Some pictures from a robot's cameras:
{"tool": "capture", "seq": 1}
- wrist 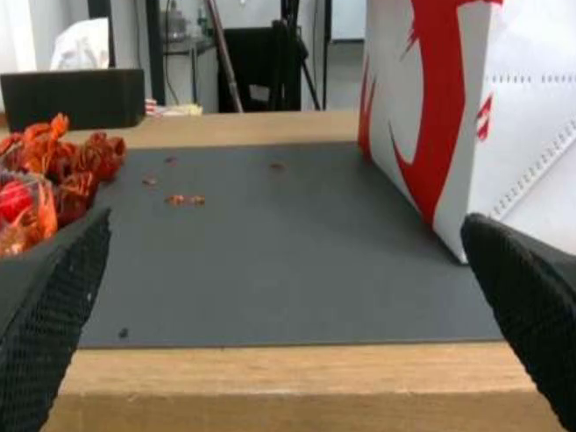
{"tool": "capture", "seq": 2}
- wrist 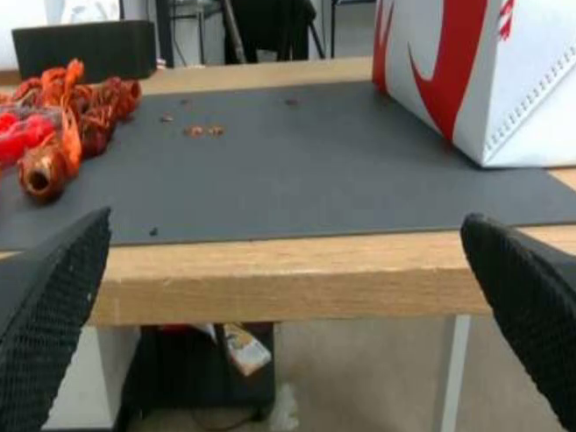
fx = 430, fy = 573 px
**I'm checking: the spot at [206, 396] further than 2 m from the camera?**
No

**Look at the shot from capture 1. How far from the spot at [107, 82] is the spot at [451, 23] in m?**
0.605

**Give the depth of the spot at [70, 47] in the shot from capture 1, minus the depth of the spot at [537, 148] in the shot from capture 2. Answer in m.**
0.437

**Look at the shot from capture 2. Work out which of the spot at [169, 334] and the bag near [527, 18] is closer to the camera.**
bag near [527, 18]

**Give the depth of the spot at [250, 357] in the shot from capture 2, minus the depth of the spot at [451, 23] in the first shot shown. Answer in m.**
0.997

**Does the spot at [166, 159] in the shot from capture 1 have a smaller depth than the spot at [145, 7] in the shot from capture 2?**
Yes

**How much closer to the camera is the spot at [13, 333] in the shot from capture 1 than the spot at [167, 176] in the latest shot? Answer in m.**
0.257

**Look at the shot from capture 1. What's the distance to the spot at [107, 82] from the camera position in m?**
0.719

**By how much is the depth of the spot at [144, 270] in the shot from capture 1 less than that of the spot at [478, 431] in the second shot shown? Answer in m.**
0.861

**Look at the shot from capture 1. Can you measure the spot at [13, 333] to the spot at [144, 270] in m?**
0.238

